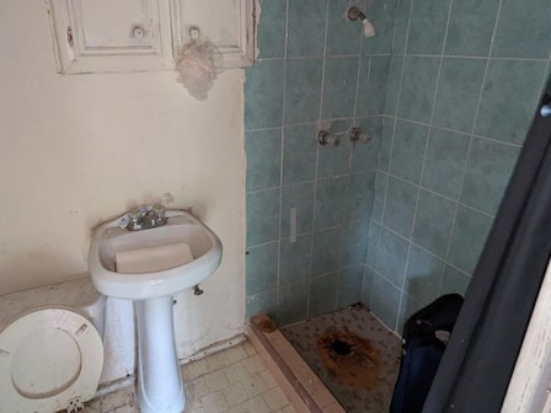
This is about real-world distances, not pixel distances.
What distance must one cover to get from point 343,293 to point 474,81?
1.30 meters

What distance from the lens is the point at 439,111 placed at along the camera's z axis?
5.33 feet

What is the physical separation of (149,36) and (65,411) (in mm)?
1447

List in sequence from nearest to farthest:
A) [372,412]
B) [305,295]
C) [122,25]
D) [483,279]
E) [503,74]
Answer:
[483,279]
[122,25]
[503,74]
[372,412]
[305,295]

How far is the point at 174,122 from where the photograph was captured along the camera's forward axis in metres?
1.37

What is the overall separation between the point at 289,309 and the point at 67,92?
1.52 metres

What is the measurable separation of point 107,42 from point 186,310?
1.21m

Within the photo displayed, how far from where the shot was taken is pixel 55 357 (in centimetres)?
124

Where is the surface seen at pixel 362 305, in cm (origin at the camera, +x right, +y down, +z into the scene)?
(50, 58, 229)

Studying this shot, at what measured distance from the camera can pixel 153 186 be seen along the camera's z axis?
143cm

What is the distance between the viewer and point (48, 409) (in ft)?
4.21

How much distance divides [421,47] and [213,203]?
45.3 inches

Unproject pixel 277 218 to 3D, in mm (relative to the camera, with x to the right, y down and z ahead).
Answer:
(-1, 51, 1786)

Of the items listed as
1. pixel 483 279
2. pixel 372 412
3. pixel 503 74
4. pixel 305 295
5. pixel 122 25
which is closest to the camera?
pixel 483 279

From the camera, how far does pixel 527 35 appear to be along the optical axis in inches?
50.5

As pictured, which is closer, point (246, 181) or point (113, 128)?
point (113, 128)

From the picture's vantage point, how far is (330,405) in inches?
59.7

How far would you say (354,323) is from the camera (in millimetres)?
2161

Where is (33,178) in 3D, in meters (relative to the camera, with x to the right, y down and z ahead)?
(-0.86, -0.10, 1.20)

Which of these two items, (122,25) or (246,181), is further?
(246,181)

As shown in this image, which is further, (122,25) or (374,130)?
(374,130)

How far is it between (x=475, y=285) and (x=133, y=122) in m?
1.17

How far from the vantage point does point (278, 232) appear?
183 cm
